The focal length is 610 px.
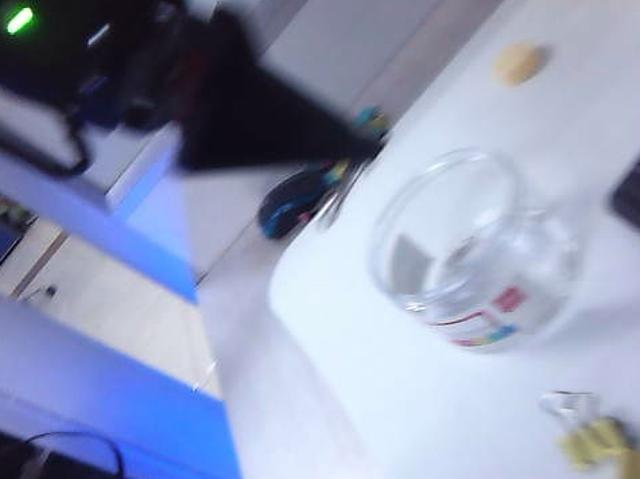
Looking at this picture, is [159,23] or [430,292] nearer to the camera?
[159,23]

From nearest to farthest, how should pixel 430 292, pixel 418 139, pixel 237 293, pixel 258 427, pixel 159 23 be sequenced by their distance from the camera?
pixel 159 23, pixel 430 292, pixel 418 139, pixel 258 427, pixel 237 293

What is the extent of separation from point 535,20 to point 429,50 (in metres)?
0.230

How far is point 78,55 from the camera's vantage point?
22.2 cm

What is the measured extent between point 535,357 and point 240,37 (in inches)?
8.74

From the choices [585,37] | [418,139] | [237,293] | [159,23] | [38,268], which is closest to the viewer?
[159,23]

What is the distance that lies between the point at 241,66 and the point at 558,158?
24.4 centimetres

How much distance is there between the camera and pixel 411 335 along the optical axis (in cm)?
40.0

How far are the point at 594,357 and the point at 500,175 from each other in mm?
105

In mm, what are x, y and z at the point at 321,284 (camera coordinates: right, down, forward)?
(1, 38, 510)

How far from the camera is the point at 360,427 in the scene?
0.391 metres

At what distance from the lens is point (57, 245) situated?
4674mm

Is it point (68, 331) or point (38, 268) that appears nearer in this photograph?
point (68, 331)

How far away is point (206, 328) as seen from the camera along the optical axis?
0.741m

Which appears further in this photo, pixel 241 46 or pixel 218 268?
pixel 218 268

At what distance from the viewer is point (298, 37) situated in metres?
0.723

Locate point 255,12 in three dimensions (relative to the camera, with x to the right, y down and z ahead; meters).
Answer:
(-0.073, -0.256, 0.709)

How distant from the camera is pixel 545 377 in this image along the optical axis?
1.024 feet

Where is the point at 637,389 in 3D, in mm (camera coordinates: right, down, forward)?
(145, 69, 274)

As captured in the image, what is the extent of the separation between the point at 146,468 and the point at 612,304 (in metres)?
0.732

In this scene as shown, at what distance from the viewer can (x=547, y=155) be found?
0.398 m

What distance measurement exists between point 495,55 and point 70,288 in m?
3.981

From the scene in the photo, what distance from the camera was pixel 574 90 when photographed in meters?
0.414
